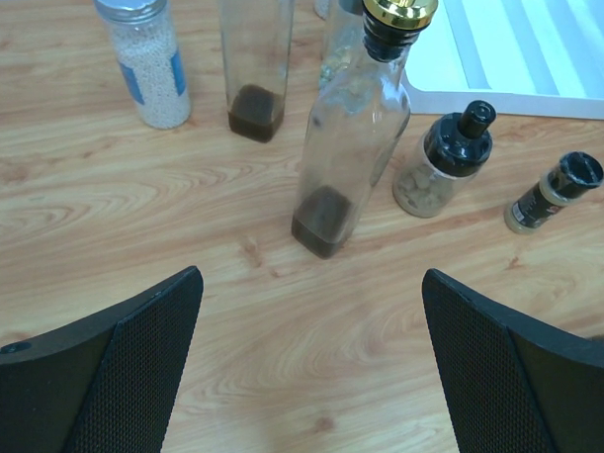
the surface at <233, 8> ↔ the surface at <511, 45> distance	46 centimeters.
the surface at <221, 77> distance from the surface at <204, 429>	39 centimeters.
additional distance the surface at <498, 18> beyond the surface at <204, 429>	26 centimeters.
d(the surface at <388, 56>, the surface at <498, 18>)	53 centimeters.
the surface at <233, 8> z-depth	30 centimeters.
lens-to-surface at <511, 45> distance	56 centimeters.
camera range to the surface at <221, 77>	49 centimeters.
